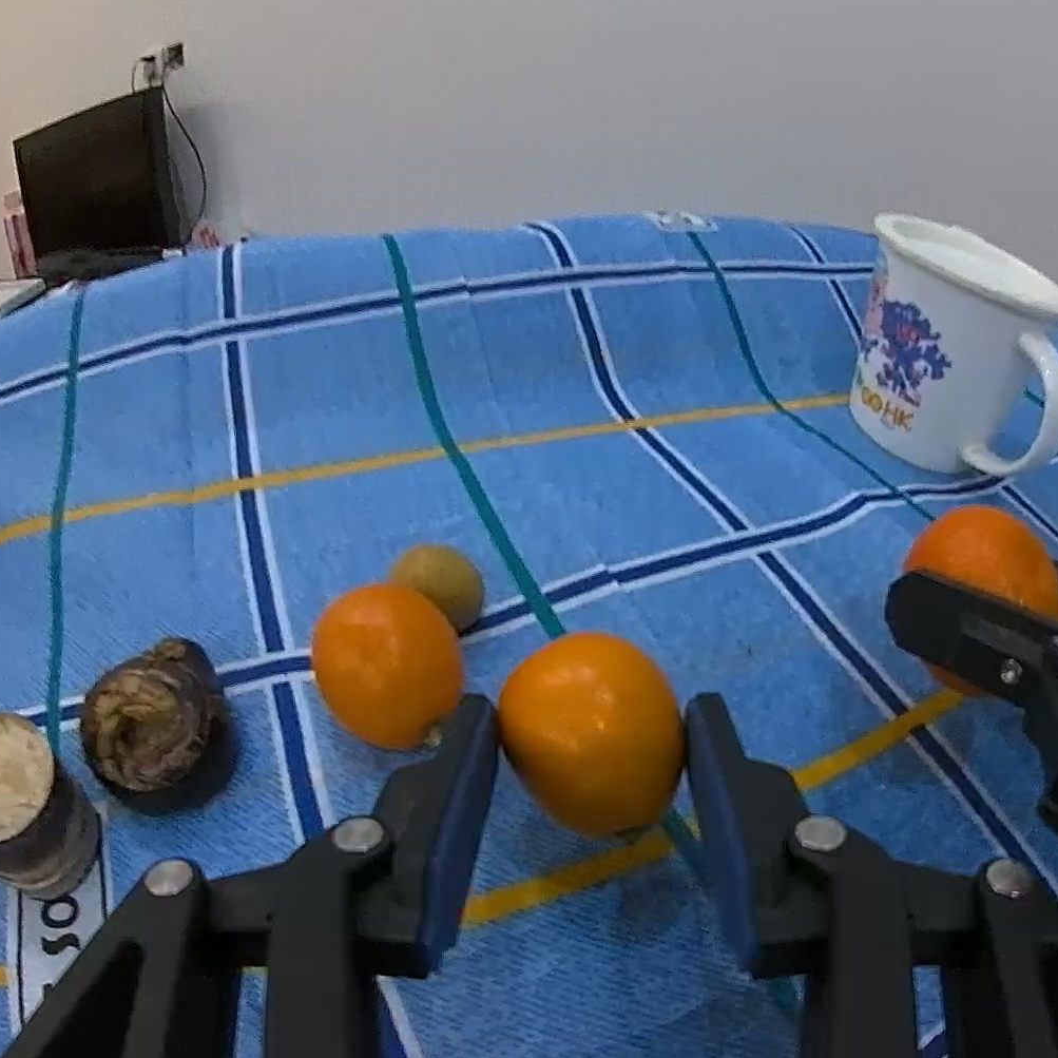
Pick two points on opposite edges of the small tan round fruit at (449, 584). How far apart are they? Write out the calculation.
Real span: about 2.6 cm
Opposite edges: (405, 552), (481, 607)
Span in the image = sqrt((481 - 405)^2 + (607 - 552)^2) = 94 px
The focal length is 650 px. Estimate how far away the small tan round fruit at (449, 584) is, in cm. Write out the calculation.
Distance = focal length * real span / span in the image = 650 * 2.6 / 94 = 18.0 cm
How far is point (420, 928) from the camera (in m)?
0.065
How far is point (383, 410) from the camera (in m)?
0.240
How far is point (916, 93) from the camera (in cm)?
78.7
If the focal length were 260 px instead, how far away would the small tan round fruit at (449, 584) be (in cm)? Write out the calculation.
Distance = focal length * real span / span in the image = 260 * 2.6 / 94 = 7.2 cm
